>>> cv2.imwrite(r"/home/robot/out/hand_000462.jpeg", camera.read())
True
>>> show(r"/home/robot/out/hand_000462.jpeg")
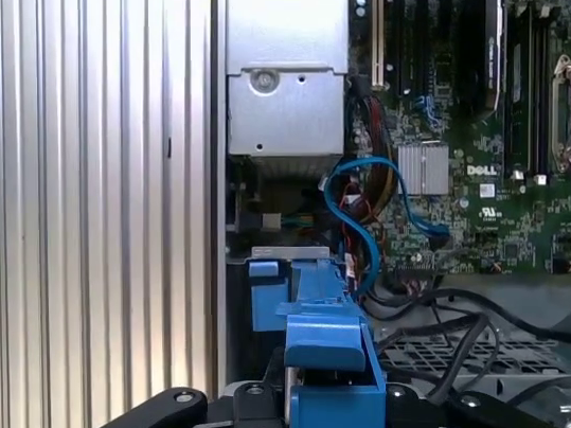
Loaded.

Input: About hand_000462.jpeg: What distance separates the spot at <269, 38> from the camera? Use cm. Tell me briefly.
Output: The spot at <269, 38> sits 22.6 cm from the camera.
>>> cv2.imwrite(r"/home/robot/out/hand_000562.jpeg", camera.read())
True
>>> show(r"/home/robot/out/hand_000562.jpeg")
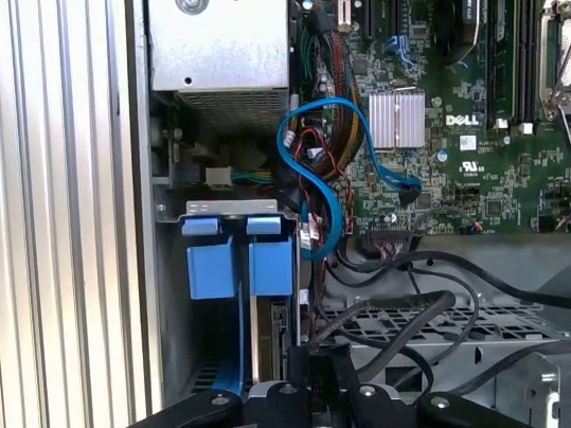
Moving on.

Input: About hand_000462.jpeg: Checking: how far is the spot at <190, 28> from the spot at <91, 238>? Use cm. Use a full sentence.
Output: distance from the spot at <190, 28> to the spot at <91, 238> is roughly 21.4 cm
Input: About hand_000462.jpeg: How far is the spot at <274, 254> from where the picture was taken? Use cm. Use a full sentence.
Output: The estimated depth of the spot at <274, 254> from the camera is 23.5 cm.
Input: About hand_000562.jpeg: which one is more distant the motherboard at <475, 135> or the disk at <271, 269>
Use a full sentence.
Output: Between the motherboard at <475, 135> and the disk at <271, 269>, the one lying at greater depth is the motherboard.
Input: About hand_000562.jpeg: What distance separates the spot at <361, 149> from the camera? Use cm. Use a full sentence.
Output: The range from the camera to the spot at <361, 149> is 33.7 cm.
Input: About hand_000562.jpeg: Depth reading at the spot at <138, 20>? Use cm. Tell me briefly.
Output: The depth of the spot at <138, 20> is 18.5 cm.
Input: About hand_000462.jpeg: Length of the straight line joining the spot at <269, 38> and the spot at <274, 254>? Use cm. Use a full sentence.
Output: A string stretched from the spot at <269, 38> to the spot at <274, 254> would measure 11.6 cm.
